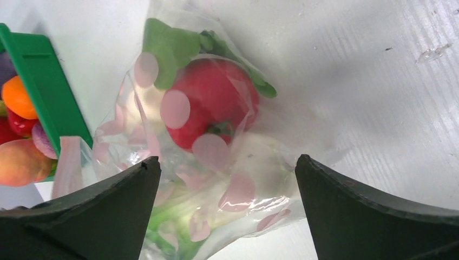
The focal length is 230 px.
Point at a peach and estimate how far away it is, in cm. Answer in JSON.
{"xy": [26, 165], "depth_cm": 36.1}
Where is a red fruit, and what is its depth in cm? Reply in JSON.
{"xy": [21, 124], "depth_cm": 39.2}
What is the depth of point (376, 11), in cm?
15.6
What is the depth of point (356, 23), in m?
0.163
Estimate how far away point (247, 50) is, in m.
0.212
